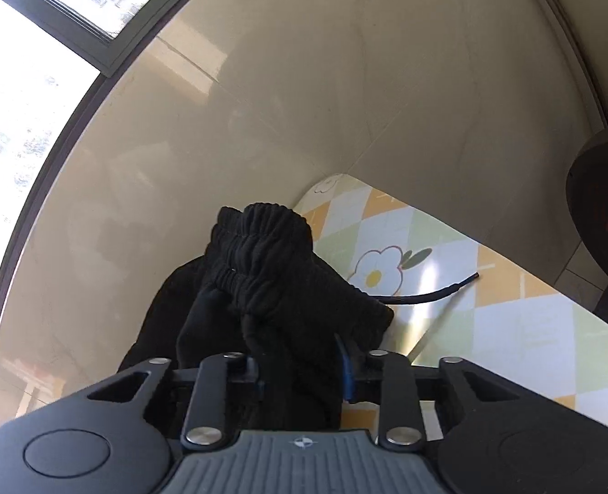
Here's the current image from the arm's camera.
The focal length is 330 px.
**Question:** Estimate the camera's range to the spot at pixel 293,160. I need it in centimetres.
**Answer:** About 39.8 centimetres.

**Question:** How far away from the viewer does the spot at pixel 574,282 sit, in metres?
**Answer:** About 0.721 metres.

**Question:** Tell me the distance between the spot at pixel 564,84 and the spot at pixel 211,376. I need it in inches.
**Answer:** About 30.7 inches.

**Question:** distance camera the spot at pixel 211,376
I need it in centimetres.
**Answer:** About 7.9 centimetres.

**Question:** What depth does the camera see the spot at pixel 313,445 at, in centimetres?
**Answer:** About 5.3 centimetres.

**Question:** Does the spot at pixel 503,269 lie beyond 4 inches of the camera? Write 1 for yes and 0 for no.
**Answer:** 1

